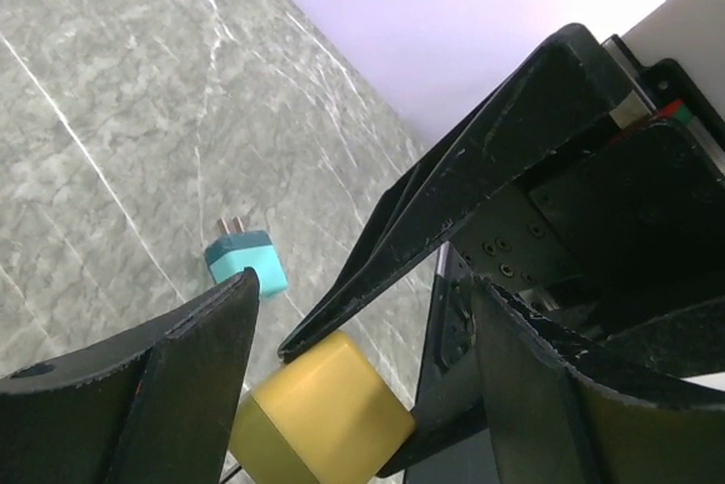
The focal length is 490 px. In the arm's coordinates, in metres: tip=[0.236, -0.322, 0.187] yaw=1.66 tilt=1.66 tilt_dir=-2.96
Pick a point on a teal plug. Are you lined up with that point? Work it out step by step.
Teal plug: at (239, 249)
Where the gripper would land if it went straight down: (363, 285)
Offset right in the image ≈ 0.013 m (as if seen from straight overhead; perspective puts the point's pixel left of the landing spot)
Offset up in the image ≈ 0.124 m
Image right, in the arm's axes = (cos(yaw), sin(yaw)) = (cos(1.66), sin(1.66)) = (-0.089, 0.996)
Image up, in the arm's axes = (-sin(yaw), cos(yaw)) = (-0.996, -0.089)
Move = offset right * image right + offset up * image up = 0.013 * (-0.089, 0.996) + 0.124 * (-0.996, -0.089) = (-0.125, 0.002) m
New position = tip + move = (0.236, -0.322) + (-0.125, 0.002) = (0.111, -0.320) m
Distance to move = sqrt((-0.125)^2 + 0.002^2) = 0.125 m
Lined up (within 0.02 m)? 0.125 >= 0.02, so no
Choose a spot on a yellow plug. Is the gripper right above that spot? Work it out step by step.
Yellow plug: at (325, 423)
Where the gripper would land if it went straight down: (363, 285)
Offset right in the image ≈ 0.005 m (as if seen from straight overhead; perspective puts the point's pixel left of the landing spot)
Offset up in the image ≈ -0.036 m
Image right, in the arm's axes = (cos(yaw), sin(yaw)) = (cos(1.66), sin(1.66)) = (-0.089, 0.996)
Image up, in the arm's axes = (-sin(yaw), cos(yaw)) = (-0.996, -0.089)
Move = offset right * image right + offset up * image up = 0.005 * (-0.089, 0.996) + (-0.036) * (-0.996, -0.089) = (0.035, 0.008) m
New position = tip + move = (0.236, -0.322) + (0.035, 0.008) = (0.271, -0.314) m
Distance to move = sqrt(0.035^2 + 0.008^2) = 0.036 m
Lined up (within 0.02 m)? 0.036 >= 0.02, so no
